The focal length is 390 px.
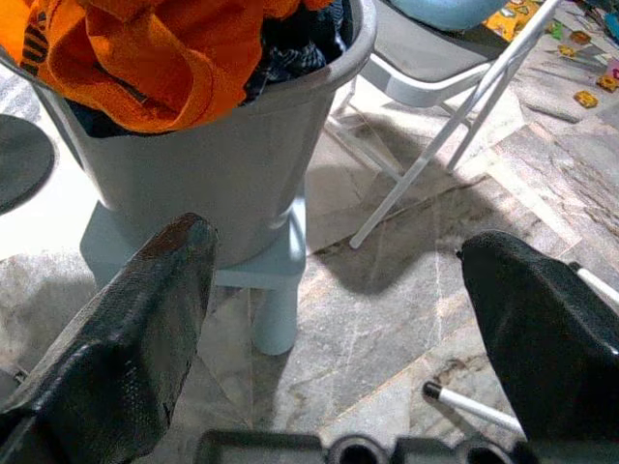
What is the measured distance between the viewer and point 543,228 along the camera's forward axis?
3.550 ft

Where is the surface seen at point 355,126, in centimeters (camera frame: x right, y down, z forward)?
(13.3, -29.8, 114.7)

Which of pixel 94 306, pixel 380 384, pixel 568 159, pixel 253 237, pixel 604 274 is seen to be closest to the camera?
pixel 94 306

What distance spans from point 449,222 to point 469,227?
2.21 inches

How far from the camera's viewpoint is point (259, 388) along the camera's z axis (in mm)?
731

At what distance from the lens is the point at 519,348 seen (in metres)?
0.078

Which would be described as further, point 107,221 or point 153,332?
point 107,221

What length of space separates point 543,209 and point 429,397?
67.7cm

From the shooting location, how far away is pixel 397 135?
3.819ft

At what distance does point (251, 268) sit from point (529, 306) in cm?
48.0

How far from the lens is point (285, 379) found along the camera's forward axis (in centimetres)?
74.8

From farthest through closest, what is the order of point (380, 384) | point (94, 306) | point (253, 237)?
point (380, 384), point (253, 237), point (94, 306)

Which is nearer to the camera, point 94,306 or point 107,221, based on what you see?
point 94,306

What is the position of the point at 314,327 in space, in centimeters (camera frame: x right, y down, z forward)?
(1.0, 20.4, 81.3)

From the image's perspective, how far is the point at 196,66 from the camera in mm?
194

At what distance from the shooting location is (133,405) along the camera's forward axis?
0.063 metres

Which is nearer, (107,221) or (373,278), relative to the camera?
(107,221)

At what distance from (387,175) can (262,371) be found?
2.002 ft

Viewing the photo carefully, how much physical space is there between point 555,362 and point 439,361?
2.724 ft

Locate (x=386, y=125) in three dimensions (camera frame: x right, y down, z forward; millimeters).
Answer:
(229, -309, 1176)

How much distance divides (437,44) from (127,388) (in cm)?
77.7

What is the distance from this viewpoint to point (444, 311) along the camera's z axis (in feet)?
2.917

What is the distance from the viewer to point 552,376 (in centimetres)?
6.9
